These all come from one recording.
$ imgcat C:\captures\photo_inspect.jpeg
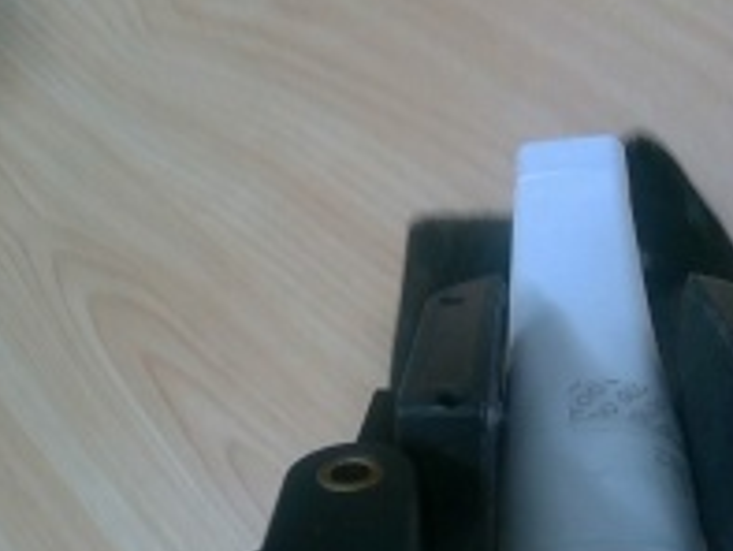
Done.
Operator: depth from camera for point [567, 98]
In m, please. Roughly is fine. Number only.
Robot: 0.26
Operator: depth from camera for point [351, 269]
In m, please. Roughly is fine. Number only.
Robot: 0.27
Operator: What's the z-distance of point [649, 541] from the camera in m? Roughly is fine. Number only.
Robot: 0.08
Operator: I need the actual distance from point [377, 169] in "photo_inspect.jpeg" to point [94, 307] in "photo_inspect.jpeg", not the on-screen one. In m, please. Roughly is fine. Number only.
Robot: 0.11
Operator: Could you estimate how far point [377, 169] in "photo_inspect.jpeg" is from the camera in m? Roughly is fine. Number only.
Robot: 0.28
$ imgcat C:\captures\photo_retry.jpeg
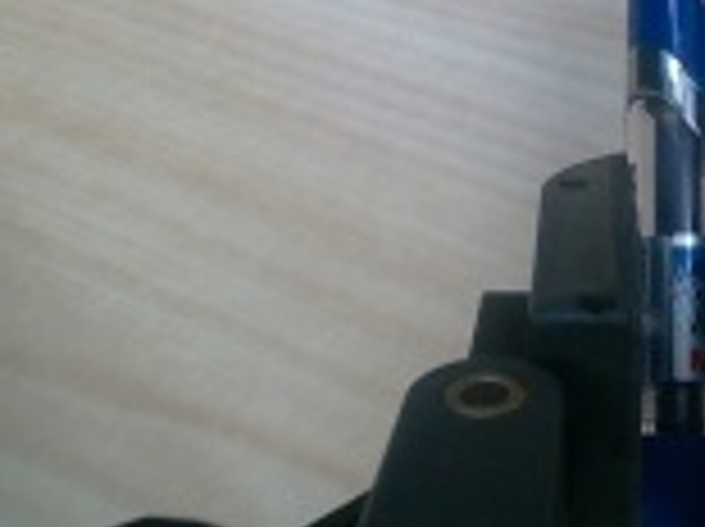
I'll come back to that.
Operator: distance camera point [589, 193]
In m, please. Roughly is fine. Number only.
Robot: 0.10
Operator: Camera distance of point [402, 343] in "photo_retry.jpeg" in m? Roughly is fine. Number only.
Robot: 0.15
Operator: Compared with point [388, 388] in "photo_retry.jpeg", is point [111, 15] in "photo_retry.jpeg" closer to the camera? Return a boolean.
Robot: False
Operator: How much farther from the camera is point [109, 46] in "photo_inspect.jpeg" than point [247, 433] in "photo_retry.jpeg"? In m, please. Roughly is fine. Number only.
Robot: 0.22
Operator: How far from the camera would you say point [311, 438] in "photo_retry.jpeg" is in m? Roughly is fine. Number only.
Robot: 0.15
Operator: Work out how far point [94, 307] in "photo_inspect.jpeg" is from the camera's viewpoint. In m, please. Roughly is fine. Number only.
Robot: 0.31
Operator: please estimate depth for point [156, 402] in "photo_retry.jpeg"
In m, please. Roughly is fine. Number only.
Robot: 0.16
